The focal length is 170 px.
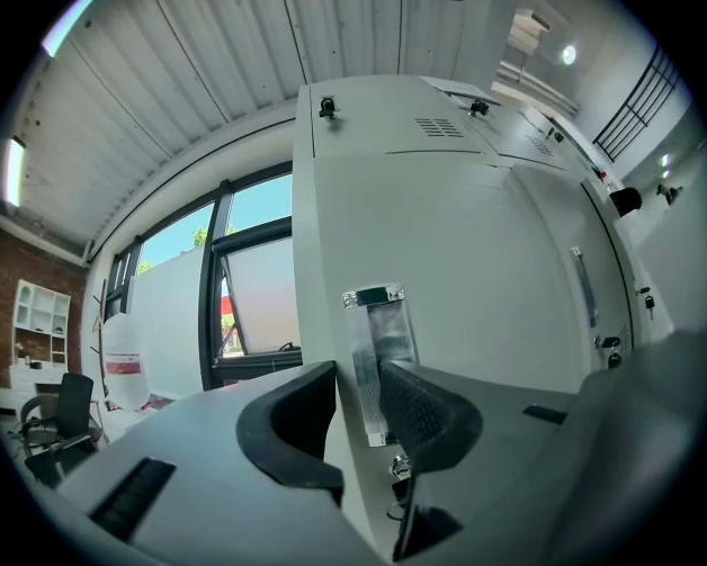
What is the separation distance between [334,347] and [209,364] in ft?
4.214

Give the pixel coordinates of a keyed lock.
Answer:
[400,468]

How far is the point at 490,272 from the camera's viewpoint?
0.129m

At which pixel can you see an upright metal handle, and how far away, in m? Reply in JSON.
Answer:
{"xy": [376, 356], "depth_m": 0.120}

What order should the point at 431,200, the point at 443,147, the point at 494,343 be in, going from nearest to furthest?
the point at 494,343 < the point at 431,200 < the point at 443,147

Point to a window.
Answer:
(249, 297)

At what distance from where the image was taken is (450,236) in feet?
0.449

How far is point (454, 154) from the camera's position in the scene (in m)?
0.185

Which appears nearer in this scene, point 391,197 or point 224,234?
point 391,197

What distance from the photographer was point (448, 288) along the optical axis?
0.422ft

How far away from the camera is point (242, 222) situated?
122.2cm

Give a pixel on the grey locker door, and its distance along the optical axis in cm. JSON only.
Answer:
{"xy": [470, 242], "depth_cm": 13.5}

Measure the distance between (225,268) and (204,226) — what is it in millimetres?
557

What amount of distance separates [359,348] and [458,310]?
86 millimetres

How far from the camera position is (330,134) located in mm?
214

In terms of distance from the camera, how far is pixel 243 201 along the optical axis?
127.6cm

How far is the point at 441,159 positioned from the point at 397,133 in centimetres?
8.4

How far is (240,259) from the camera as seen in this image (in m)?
1.122

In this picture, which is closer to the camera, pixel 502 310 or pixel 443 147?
pixel 502 310

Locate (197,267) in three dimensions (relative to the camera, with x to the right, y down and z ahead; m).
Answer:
(-1.238, -0.121, 1.075)

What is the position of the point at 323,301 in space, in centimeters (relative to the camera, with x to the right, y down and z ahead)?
(-2.5, 1.5, 14.3)
